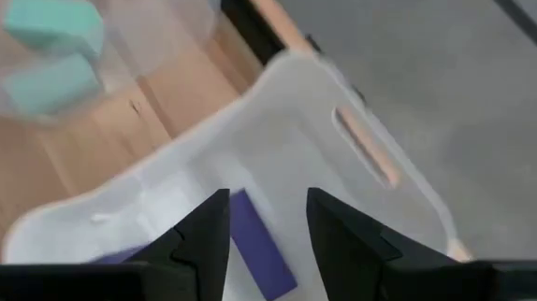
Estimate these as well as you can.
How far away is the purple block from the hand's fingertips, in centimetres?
~11.2 cm
